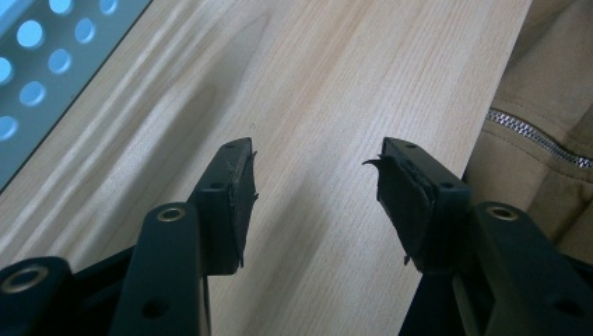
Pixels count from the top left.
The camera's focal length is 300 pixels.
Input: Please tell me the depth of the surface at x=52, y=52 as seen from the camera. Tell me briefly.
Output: The estimated depth of the surface at x=52, y=52 from the camera is 10.7 centimetres.
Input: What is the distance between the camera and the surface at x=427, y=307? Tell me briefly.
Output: The distance between the lens and the surface at x=427, y=307 is 13.8 centimetres.
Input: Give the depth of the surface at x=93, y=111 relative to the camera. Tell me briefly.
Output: The z-distance from the camera to the surface at x=93, y=111 is 13.1 centimetres.
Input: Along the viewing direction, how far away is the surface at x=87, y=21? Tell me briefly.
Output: The surface at x=87, y=21 lies at roughly 11.4 centimetres from the camera.
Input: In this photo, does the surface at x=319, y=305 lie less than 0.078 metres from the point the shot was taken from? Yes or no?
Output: No
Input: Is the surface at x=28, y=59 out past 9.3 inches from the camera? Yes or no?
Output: No
